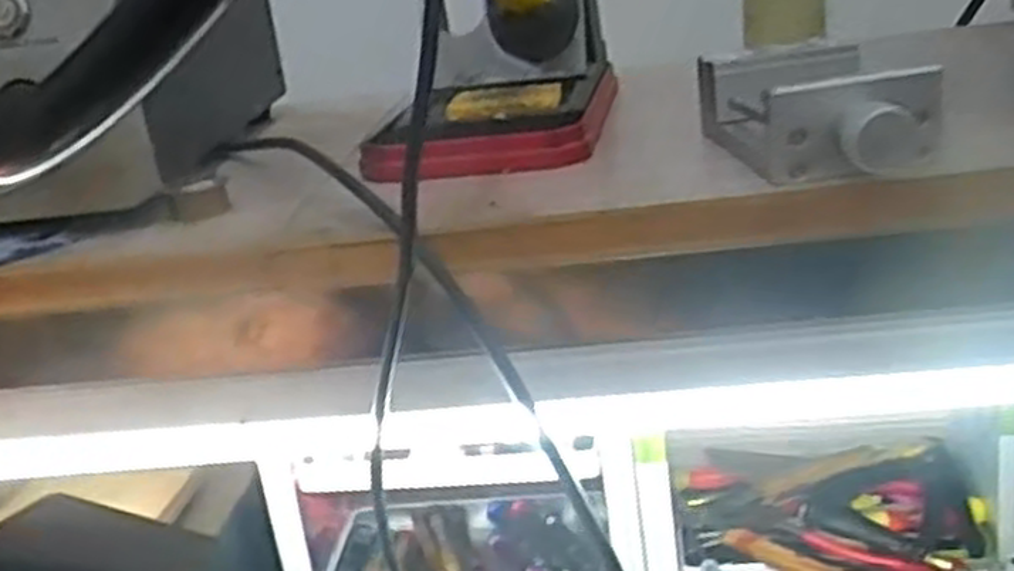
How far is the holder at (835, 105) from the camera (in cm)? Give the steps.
Endpoints: (701, 123), (941, 101)
Actual size ≈ 8.4 cm
Size in the image = √((941 − 701)² + (123 − 101)²) = 241 px
Focal length ≈ 1070 px
Depth = focal length × actual size / size in the image = 1070 × 8.4 / 241 = 37.3 cm
